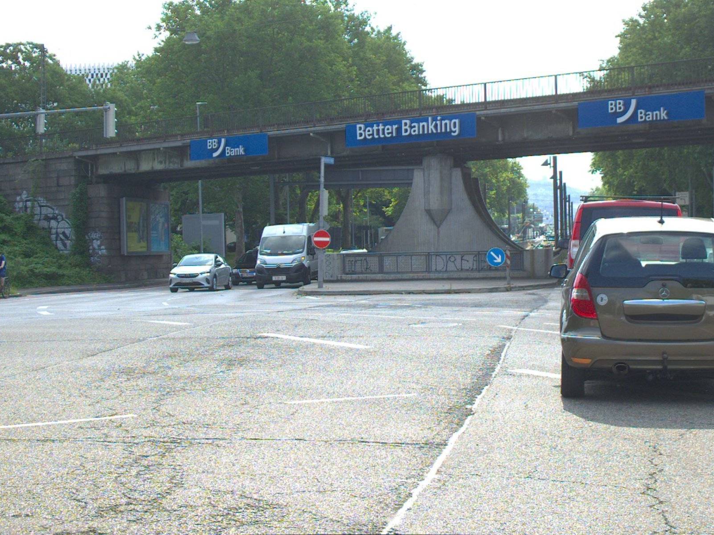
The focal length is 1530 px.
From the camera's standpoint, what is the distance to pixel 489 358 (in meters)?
18.2

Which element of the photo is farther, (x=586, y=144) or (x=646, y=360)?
(x=586, y=144)

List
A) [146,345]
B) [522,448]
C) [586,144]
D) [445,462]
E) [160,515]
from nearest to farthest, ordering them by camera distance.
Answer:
[160,515], [445,462], [522,448], [146,345], [586,144]

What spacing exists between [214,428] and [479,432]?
85.7 inches

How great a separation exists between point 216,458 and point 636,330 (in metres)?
4.29

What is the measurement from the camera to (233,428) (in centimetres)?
1254

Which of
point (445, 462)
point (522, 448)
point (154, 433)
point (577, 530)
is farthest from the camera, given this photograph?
point (154, 433)

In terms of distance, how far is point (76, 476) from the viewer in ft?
33.5

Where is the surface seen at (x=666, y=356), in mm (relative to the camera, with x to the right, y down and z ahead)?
(2679, 765, 13223)

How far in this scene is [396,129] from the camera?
60.3 m

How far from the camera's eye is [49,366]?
1793 centimetres

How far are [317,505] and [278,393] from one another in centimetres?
569

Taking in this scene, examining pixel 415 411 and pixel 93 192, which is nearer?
pixel 415 411

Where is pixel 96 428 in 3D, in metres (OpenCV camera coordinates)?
(-2.15, 1.32, 12.61)

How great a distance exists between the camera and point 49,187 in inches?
3050

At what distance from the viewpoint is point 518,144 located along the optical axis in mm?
59867

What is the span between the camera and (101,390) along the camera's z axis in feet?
50.1

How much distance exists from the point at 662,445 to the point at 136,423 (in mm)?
4380

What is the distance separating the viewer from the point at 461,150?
204 ft

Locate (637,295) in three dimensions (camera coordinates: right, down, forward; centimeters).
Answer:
(245, 25, 1337)

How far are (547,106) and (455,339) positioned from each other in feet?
121

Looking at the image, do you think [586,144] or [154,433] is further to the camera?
[586,144]

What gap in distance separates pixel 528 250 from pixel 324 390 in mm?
44745
